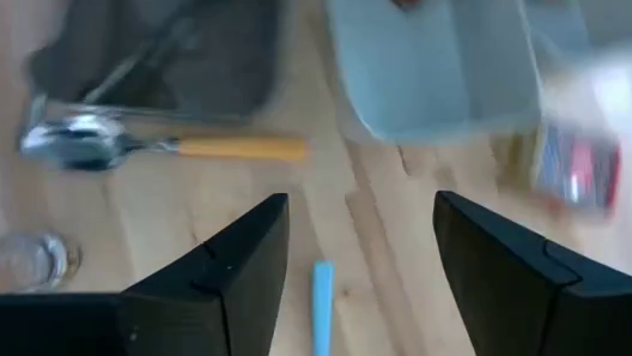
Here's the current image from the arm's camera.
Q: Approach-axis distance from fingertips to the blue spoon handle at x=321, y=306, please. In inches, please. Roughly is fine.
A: About 5 inches along the axis.
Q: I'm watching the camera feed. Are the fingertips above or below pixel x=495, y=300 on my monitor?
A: In the image, the fingertips are above pixel x=495, y=300.
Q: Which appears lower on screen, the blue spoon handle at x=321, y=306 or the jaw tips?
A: In the frame, the blue spoon handle at x=321, y=306 appears lower than the jaw tips.
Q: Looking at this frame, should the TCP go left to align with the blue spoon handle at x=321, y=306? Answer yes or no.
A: yes
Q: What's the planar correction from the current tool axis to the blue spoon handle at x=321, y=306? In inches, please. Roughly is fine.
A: The gripper should go 1 inch to the left and 6 inches down.
